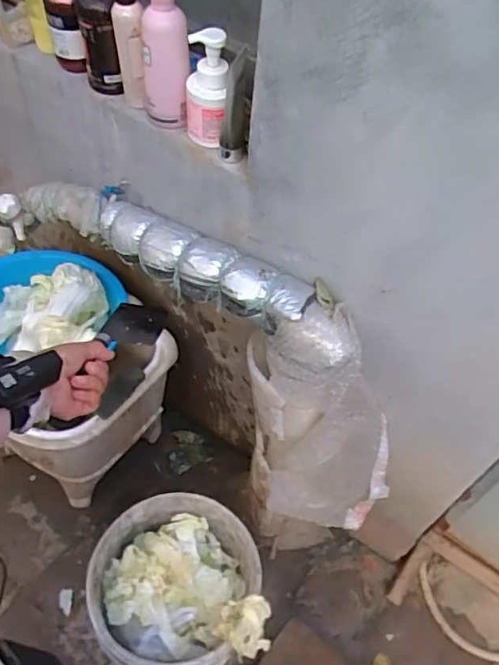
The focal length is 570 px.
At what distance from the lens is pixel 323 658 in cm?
126.2

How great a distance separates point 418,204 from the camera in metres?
0.675

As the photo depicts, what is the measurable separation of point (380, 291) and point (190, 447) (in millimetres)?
865

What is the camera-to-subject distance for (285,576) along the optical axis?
1364mm

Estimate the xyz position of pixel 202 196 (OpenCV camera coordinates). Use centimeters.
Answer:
(-7.8, -22.6, 94.3)

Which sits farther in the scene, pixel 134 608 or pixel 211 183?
pixel 134 608

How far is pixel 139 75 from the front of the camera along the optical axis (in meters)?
0.855

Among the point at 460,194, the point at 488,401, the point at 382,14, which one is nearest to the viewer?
the point at 382,14

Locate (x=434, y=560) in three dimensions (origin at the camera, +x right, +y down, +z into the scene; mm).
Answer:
(447, 552, 1353)

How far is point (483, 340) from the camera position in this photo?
72.0 cm

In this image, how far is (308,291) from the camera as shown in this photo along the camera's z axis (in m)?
0.843

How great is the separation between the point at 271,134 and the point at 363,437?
524mm

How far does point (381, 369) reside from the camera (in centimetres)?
88.0

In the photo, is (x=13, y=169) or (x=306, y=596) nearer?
(x=13, y=169)

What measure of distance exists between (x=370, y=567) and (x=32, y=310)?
975 mm

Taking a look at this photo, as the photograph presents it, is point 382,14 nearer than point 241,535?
Yes

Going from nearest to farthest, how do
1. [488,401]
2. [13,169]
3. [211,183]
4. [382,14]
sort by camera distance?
[382,14]
[488,401]
[211,183]
[13,169]

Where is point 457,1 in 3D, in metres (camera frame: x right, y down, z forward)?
(0.185, -0.294, 0.504)

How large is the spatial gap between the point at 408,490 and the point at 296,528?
35.2cm

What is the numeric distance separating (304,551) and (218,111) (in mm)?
1045

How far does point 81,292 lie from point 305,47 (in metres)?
0.658

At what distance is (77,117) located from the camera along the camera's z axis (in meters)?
0.966

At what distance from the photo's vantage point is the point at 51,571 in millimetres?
1325
